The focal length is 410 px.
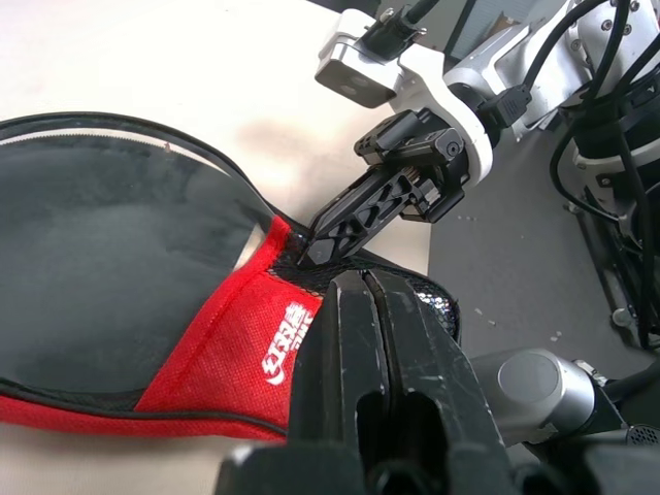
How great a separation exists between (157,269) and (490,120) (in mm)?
192

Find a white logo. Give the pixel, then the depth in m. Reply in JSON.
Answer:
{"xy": [288, 343], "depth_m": 0.197}

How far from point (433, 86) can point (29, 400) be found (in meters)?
0.222

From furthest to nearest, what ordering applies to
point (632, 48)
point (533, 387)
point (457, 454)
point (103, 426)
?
1. point (533, 387)
2. point (632, 48)
3. point (103, 426)
4. point (457, 454)

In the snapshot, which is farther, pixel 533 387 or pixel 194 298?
pixel 533 387

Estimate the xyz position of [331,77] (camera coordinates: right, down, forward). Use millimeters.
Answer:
(1, -88, 207)

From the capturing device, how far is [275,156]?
335 millimetres

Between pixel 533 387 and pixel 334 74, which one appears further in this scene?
pixel 533 387

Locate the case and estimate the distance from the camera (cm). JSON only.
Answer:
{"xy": [222, 345], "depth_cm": 18.9}

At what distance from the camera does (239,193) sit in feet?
0.801

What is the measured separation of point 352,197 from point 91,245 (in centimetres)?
13.6

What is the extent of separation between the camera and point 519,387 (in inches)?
12.40

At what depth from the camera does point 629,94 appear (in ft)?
0.746

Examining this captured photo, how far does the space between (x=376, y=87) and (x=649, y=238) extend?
189 mm

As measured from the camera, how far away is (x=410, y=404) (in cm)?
6.0

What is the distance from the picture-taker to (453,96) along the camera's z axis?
20.3cm

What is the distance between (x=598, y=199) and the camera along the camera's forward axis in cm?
27.8

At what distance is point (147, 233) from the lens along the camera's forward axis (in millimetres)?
217

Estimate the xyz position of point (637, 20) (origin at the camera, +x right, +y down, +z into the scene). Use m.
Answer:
(0.163, -0.122, 0.212)
